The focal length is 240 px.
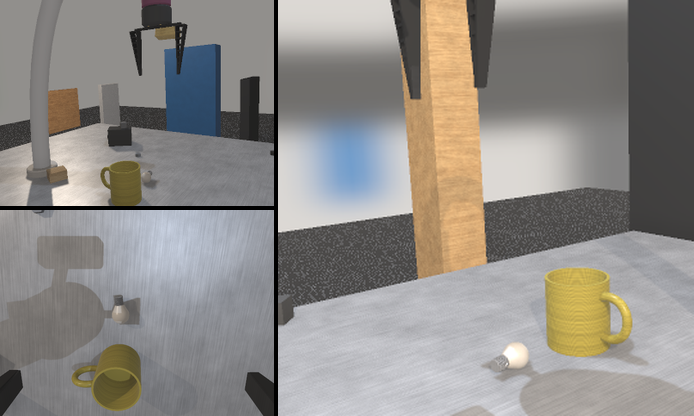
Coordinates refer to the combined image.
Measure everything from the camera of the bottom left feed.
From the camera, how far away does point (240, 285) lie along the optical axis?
0.387 metres

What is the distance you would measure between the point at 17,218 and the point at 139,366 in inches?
11.47

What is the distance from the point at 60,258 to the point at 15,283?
86 millimetres

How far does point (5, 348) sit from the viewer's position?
0.419m

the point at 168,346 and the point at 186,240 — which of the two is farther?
the point at 168,346

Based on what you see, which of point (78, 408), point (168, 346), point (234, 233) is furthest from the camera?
point (78, 408)

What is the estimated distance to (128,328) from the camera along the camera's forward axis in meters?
0.408

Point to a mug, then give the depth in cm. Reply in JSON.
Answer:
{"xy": [114, 382], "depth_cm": 42.5}

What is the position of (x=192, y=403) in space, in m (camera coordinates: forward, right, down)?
(0.450, 0.101, 0.166)

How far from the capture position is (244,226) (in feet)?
1.189

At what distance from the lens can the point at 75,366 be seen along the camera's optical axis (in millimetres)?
429

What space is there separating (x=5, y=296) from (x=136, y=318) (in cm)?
21.7

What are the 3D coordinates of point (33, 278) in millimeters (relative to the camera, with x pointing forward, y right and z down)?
(384, -164, -55)

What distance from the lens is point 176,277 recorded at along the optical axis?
15.09 inches

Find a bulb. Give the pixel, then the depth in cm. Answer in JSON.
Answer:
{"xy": [120, 310], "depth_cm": 37.4}

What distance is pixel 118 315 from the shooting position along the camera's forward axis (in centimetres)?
37.3

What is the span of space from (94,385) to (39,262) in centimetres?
20.6

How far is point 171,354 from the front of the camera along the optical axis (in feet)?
1.383
